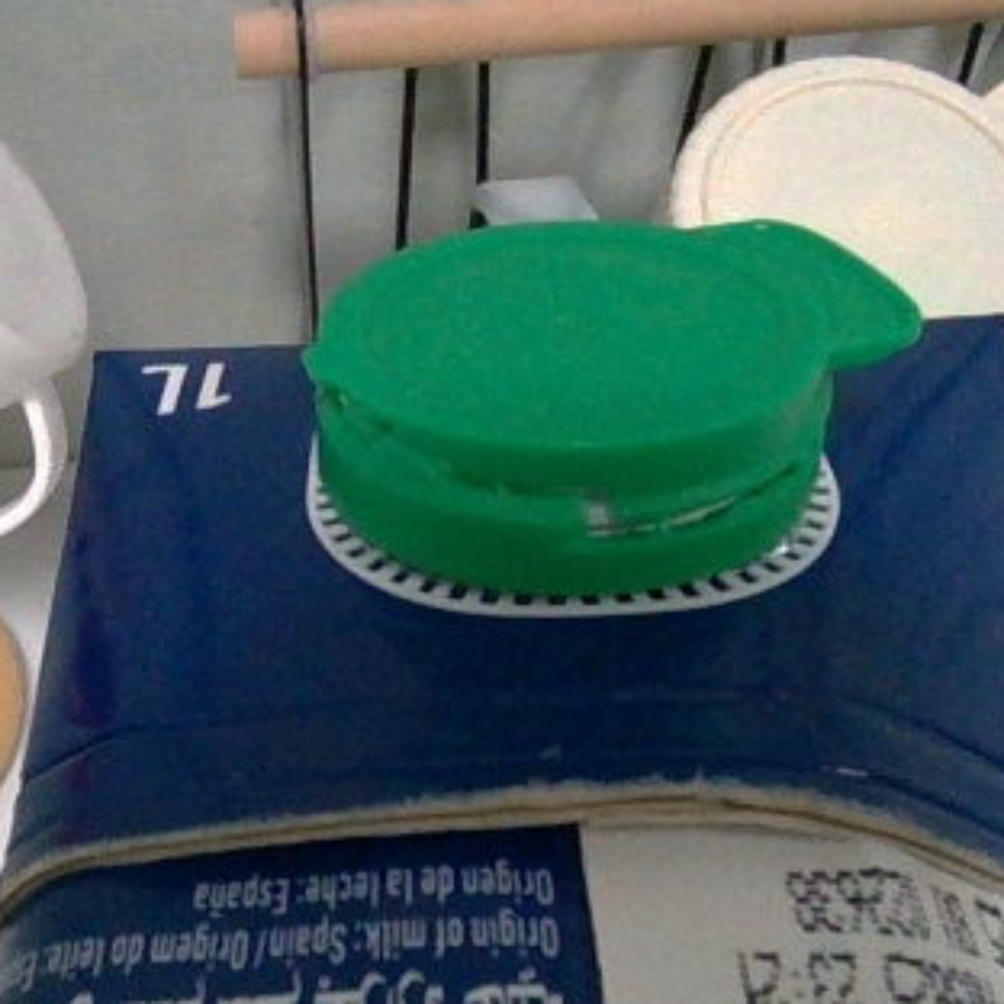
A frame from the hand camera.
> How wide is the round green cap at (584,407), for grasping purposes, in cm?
3 cm
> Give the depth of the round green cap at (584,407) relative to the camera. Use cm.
7 cm
